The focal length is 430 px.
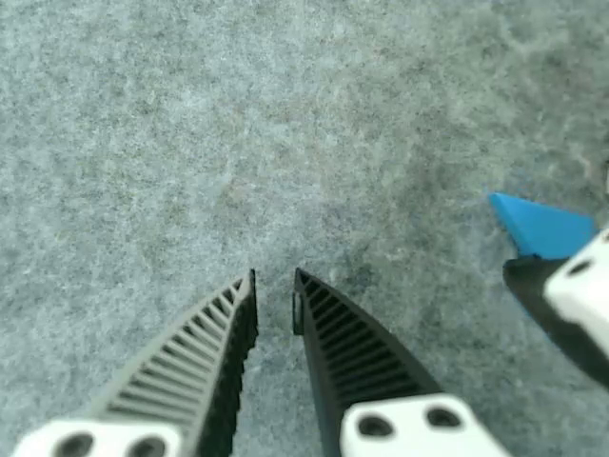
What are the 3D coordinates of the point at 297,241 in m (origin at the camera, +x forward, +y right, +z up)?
(0.147, 0.001, -0.006)

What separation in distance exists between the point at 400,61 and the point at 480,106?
33 millimetres

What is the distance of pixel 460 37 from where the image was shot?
0.530ft

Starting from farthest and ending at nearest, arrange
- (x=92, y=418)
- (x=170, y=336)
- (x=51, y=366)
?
(x=51, y=366) > (x=170, y=336) > (x=92, y=418)

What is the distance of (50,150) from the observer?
15.2 centimetres

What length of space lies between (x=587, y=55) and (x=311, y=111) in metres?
0.105

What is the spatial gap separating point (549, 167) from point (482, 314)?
0.188 ft

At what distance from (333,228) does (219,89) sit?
6.5cm

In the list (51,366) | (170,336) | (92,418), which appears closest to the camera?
(92,418)

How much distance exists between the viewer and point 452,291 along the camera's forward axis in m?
0.144

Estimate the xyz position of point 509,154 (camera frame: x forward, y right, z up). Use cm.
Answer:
(15.3, 7.5, 2.4)

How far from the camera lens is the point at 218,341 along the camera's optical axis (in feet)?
0.316

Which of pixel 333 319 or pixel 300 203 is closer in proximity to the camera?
pixel 333 319

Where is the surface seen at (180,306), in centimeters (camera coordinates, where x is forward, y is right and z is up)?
(14.3, -3.8, -2.7)

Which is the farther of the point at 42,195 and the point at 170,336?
the point at 42,195

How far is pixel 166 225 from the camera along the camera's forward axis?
0.148 meters

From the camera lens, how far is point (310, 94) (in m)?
0.157

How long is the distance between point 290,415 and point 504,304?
0.078 m

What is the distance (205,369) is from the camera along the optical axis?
8.8 cm

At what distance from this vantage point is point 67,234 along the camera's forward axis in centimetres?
14.7

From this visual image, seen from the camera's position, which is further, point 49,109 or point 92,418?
point 49,109

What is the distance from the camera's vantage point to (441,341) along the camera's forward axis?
142 mm

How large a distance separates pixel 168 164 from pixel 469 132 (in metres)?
0.107
